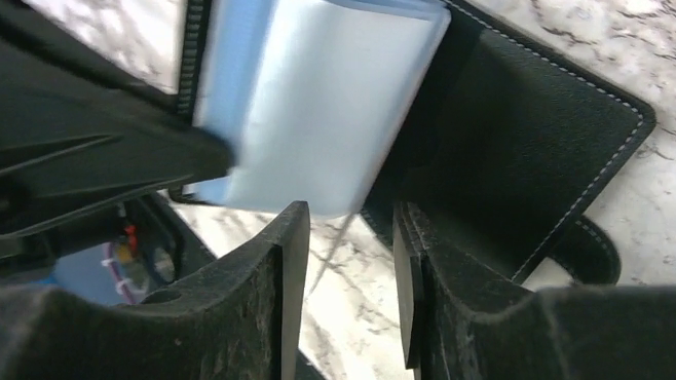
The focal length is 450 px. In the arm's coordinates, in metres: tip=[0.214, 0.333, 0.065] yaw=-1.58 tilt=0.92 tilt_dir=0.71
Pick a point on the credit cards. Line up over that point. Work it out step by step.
Credit cards: pixel (315, 101)
Spot straight below the gripper: (423, 181)
Error right in the image: about -0.012 m
Error up in the image: about 0.036 m
Image right, in the arm's axes = (cos(yaw), sin(yaw)) = (cos(-1.58), sin(-1.58)) = (-0.009, -1.000)
Image up, in the arm's axes = (-sin(yaw), cos(yaw)) = (1.000, -0.009)
Move = error right * image right + error up * image up = -0.012 * (-0.009, -1.000) + 0.036 * (1.000, -0.009) = (0.036, 0.012) m
New position = tip + move = (0.214, 0.333) + (0.036, 0.012) = (0.250, 0.345) m
Distance to move = sqrt(0.036^2 + 0.012^2) = 0.038 m
Lined up before moving (within 0.02 m)? 0.038 >= 0.02, so no
